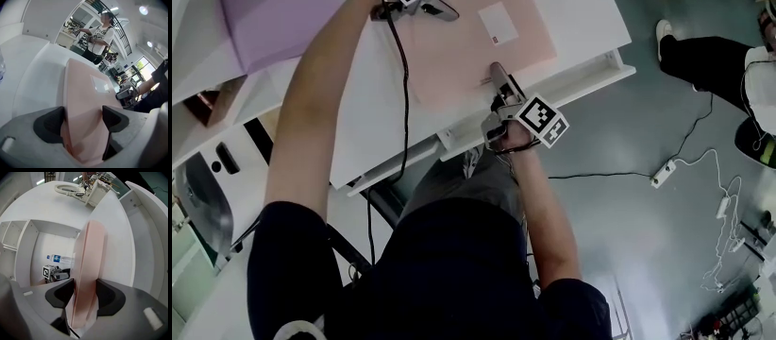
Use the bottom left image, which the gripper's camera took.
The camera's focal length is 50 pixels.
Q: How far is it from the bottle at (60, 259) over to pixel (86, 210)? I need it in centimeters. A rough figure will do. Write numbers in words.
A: ninety centimetres
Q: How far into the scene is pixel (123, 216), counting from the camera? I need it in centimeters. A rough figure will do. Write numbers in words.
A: seven centimetres
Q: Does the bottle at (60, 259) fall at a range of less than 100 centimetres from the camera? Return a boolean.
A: true
